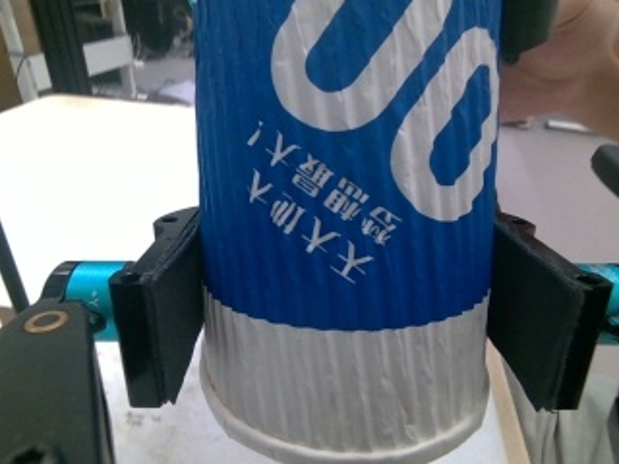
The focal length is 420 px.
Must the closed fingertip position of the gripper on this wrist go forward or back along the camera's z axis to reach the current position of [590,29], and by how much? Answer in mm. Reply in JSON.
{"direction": "forward", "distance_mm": 66}

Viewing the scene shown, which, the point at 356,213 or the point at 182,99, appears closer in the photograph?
the point at 356,213

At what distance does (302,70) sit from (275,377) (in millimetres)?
50

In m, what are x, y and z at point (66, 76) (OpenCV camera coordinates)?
(-0.720, -0.462, 1.219)

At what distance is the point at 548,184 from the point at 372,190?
7.191 feet

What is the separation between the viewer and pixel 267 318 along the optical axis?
72 millimetres

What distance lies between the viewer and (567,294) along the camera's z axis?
2.63 inches

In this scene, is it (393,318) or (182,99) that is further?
(182,99)

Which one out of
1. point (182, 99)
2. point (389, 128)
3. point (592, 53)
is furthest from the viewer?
point (182, 99)

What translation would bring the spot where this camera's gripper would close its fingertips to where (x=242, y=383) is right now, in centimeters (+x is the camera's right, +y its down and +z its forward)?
(-1.9, 2.0, -3.8)

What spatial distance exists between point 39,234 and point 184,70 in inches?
135.25

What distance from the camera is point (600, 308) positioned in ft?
0.216

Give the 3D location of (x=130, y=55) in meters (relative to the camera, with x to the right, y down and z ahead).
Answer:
(-1.111, -1.099, 2.566)

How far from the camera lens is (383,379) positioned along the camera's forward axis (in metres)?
0.071

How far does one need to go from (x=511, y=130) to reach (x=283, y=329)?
289.5 centimetres

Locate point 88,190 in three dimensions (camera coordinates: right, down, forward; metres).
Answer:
(-0.191, -0.036, 0.357)

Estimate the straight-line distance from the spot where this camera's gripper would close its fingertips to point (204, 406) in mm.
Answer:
121

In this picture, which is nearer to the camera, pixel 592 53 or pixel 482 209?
pixel 482 209

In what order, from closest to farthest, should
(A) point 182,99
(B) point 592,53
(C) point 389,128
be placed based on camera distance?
(C) point 389,128, (B) point 592,53, (A) point 182,99

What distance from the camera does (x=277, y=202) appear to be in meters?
0.066

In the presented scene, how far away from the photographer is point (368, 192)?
64 millimetres

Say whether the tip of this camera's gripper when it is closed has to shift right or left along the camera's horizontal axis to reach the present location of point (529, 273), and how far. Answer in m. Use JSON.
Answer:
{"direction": "right", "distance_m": 0.032}

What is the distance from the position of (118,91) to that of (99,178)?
8.761ft

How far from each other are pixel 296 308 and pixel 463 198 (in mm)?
33

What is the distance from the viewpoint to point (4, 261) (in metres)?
0.171

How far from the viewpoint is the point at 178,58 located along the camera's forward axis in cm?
371.5

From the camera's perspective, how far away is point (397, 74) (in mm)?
61
